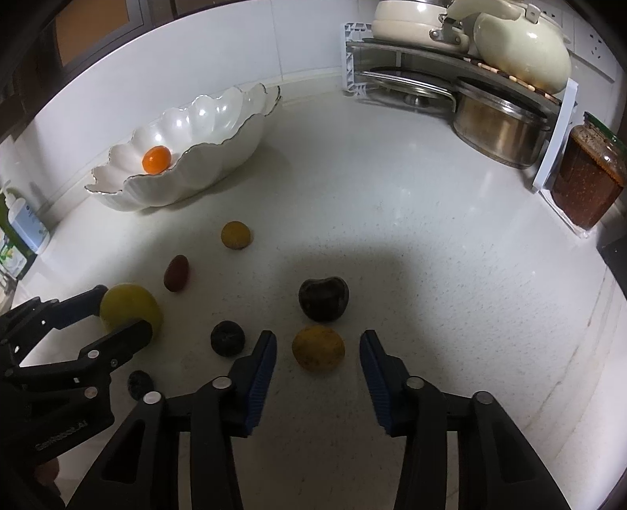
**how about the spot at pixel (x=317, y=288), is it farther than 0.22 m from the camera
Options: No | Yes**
No

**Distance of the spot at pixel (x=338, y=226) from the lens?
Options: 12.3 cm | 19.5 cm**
19.5 cm

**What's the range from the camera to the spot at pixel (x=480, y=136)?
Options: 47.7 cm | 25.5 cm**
25.5 cm

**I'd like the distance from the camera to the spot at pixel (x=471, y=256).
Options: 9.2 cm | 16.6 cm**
16.6 cm

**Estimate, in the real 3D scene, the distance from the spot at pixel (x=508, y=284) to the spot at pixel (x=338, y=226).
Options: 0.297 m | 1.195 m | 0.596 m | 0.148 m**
0.148 m

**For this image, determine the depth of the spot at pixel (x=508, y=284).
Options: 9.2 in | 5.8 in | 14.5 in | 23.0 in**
5.8 in

